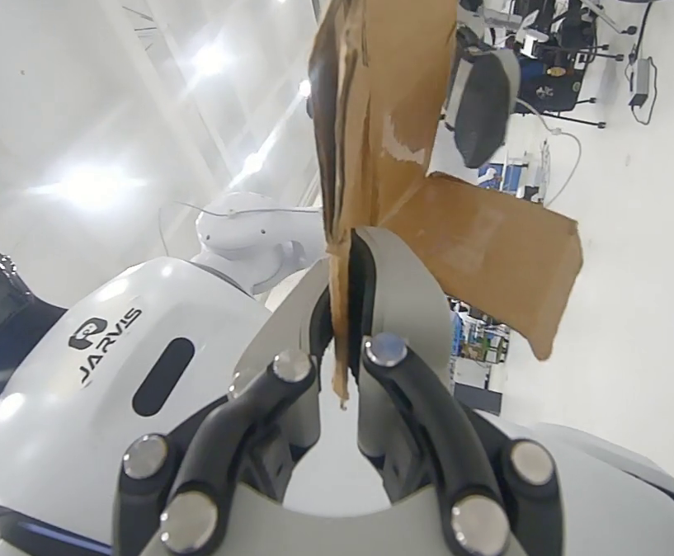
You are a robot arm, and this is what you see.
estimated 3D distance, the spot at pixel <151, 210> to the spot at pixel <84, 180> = 3ft
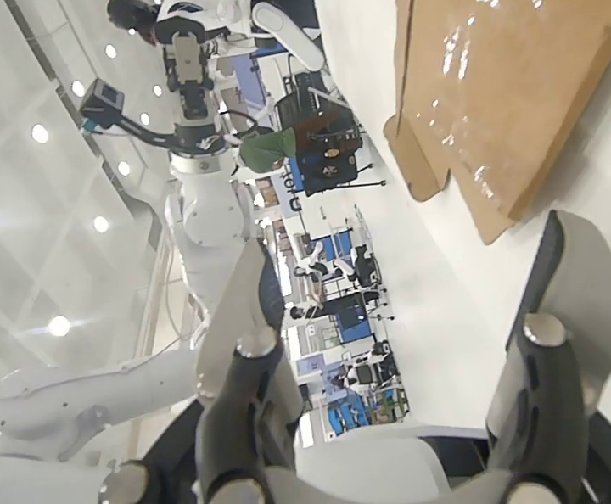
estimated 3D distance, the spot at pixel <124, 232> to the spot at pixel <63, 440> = 21ft
